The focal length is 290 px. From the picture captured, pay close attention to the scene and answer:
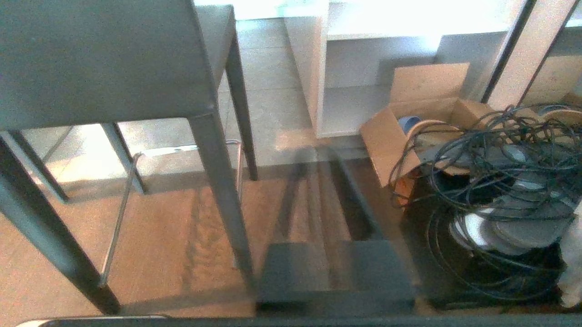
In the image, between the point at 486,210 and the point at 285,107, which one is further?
the point at 285,107

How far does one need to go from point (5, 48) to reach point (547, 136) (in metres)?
0.88

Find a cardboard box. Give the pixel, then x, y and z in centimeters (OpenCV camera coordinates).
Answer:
(408, 123), at (35.3, -12.9, 89.0)

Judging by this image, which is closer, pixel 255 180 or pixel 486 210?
pixel 486 210

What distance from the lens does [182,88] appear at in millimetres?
349

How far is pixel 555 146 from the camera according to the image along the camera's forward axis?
1.805 feet

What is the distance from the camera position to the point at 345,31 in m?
0.77

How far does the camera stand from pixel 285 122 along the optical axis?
47.98 inches

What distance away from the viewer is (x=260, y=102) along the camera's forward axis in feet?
4.40

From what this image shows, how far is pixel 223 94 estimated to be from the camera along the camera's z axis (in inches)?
55.96

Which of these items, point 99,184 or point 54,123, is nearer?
point 54,123

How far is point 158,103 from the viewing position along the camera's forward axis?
35.7 centimetres

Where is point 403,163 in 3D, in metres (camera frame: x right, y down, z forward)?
(0.275, -0.006, 0.730)

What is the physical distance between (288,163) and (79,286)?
26.63 inches

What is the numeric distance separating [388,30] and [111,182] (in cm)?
100.8

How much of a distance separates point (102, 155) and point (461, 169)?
1196mm

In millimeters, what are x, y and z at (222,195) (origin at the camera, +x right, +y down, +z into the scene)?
(-114, 47, 468)

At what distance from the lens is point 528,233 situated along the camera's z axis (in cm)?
45.7
